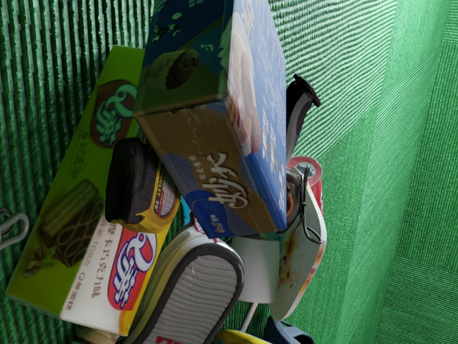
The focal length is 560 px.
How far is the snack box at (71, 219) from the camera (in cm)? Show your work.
Endpoints: (143, 49), (34, 308)
True span ≈ 24.5 cm
Span in pixels = √((143 - 34)² + (308 - 49)²) = 281 px
Depth = focal length × true span / span in pixels = 560 × 24.5 / 281 = 48.8 cm
